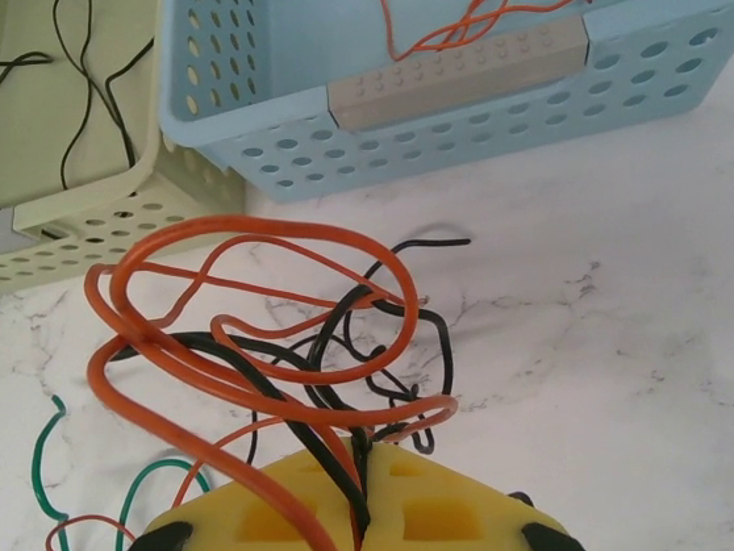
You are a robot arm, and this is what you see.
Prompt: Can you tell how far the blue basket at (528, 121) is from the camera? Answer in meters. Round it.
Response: roughly 0.20 meters

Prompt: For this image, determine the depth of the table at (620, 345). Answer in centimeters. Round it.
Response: roughly 20 centimeters

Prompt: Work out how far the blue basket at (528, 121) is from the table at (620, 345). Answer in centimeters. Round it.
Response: roughly 9 centimeters

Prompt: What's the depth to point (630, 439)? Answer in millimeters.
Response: roughly 189 millimeters

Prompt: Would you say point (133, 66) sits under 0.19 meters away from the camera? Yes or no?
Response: no

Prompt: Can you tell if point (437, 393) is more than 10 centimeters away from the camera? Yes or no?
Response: yes

